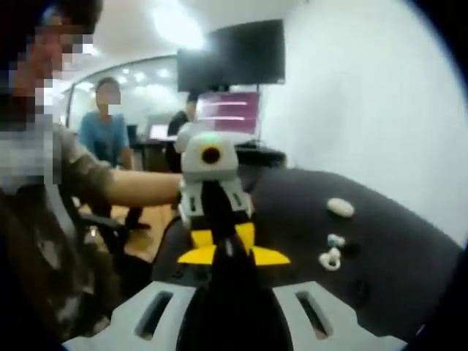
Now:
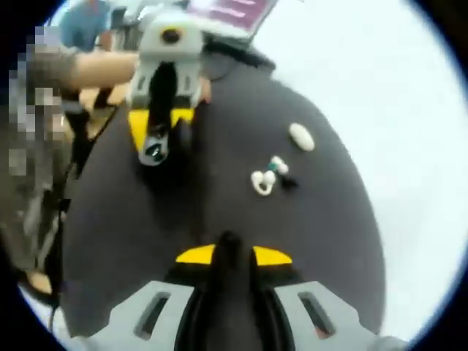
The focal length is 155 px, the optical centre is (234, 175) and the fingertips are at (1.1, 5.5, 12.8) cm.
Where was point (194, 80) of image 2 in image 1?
[241, 195]
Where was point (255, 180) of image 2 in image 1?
[324, 261]
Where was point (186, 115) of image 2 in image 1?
[250, 228]
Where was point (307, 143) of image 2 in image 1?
[349, 210]
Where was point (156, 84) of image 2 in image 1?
[207, 203]
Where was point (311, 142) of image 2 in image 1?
[351, 208]
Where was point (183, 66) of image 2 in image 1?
[227, 183]
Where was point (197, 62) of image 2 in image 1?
[236, 177]
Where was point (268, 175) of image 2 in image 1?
[333, 252]
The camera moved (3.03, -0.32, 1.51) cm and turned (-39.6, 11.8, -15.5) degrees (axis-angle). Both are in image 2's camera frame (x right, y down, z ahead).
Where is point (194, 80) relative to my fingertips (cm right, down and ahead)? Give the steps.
Match in image 1: (241, 195)
Lens distortion: too large to triangulate
Estimated depth ≈ 15.3 cm
Right of the camera ≈ -4.7 cm
Down from the camera ≈ -11.3 cm
From the fingertips = (right, down, depth) − fingertips = (-4.7, -11.3, 15.3) − (1.1, 5.5, 12.8) = (-5.8, -16.8, 2.5) cm
Is that point where the fingertips would close? no
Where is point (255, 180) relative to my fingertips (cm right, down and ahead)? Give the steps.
Match in image 1: (324, 261)
Lens distortion: too large to triangulate
Estimated depth ≈ 17.2 cm
Right of the camera = (x − centre x) × depth ÷ focal length = (255 − 234) × 17.2 ÷ 155 = 2.3 cm
Down from the camera = (y − centre y) × depth ÷ focal length = (180 − 175) × 17.2 ÷ 155 = 0.6 cm
From the fingertips = (right, down, depth) − fingertips = (2.3, 0.6, 17.2) − (1.1, 5.5, 12.8) = (1.2, -4.9, 4.4) cm
Is that point where the fingertips would close? no
